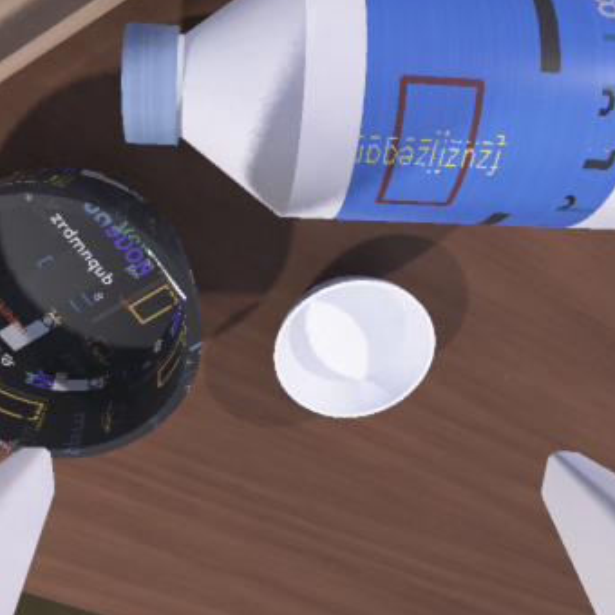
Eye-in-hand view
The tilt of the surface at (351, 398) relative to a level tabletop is 69°.
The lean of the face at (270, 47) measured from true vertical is 43°.
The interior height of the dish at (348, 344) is 0.5 inches.
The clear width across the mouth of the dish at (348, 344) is 2.1 inches.
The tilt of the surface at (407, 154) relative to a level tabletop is 10°.
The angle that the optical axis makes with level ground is 60°.
